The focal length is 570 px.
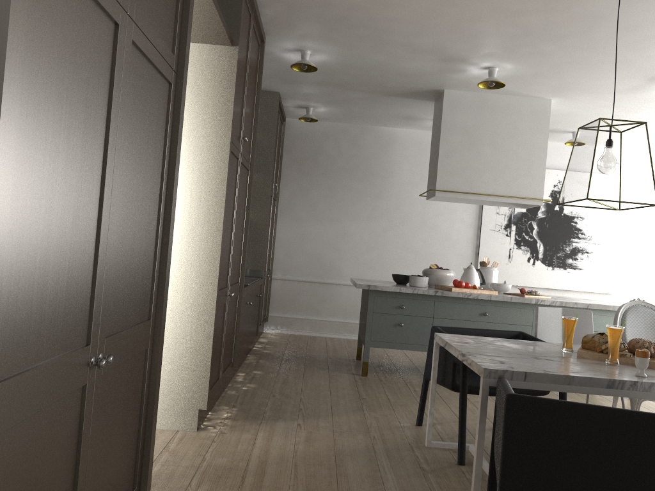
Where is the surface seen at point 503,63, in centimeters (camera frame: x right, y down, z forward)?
(124, -128, 399)

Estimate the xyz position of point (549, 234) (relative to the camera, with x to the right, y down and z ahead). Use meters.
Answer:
(2.45, -0.12, 6.28)

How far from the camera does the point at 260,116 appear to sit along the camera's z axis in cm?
523

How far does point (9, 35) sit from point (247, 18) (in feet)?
8.40

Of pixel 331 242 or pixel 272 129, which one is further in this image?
pixel 331 242

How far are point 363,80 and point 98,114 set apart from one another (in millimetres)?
3640

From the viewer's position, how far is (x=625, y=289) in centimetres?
633

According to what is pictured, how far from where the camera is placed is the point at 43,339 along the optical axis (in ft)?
3.61

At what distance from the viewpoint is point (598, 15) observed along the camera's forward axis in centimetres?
312

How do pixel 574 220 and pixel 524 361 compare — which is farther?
pixel 574 220

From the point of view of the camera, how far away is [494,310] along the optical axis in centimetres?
444

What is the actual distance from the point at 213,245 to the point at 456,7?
1.89 metres

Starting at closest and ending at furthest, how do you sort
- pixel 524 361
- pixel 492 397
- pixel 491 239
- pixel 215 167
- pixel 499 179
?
pixel 524 361 → pixel 215 167 → pixel 492 397 → pixel 499 179 → pixel 491 239

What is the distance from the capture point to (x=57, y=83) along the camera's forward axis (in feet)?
3.51

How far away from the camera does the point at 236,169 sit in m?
3.29

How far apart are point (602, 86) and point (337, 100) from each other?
2252 millimetres

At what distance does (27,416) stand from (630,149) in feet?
22.1

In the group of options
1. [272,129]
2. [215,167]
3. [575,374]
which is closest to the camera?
[575,374]

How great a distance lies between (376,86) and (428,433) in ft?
9.83

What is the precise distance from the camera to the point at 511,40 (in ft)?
11.7

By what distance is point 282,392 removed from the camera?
3.73 metres

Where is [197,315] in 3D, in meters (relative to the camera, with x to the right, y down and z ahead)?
(-0.65, 0.35, 2.83)

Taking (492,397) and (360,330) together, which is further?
(360,330)
